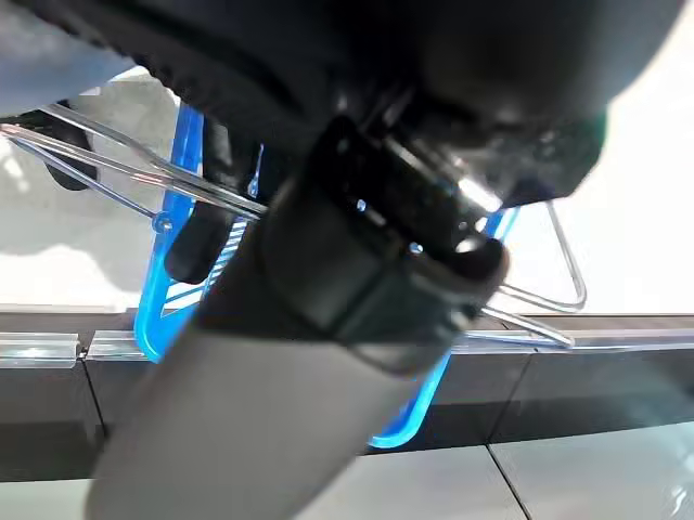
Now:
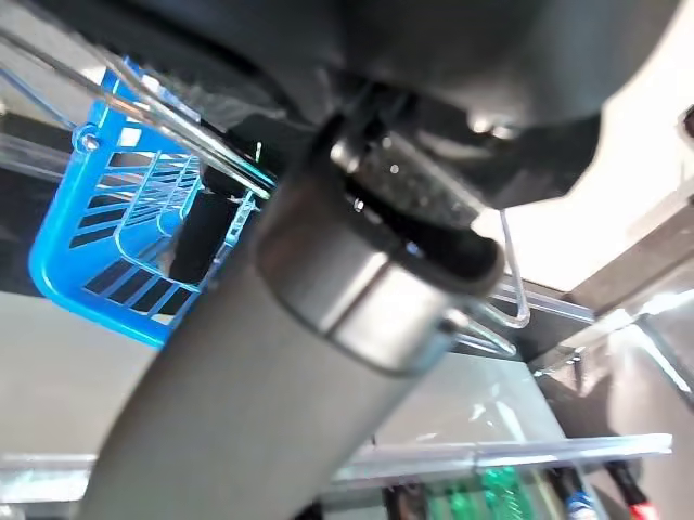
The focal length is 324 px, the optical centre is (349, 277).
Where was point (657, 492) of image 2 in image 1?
out of view
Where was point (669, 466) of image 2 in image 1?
out of view
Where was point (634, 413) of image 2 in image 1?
out of view
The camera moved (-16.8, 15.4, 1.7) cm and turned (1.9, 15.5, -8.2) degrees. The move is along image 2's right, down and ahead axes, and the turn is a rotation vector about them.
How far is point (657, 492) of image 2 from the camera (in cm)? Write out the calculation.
In image 1: out of view, so can't triangulate
Depth by eye ~ 102.0 cm
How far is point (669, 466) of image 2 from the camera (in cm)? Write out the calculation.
In image 1: out of view, so can't triangulate
Depth by eye ~ 101.1 cm
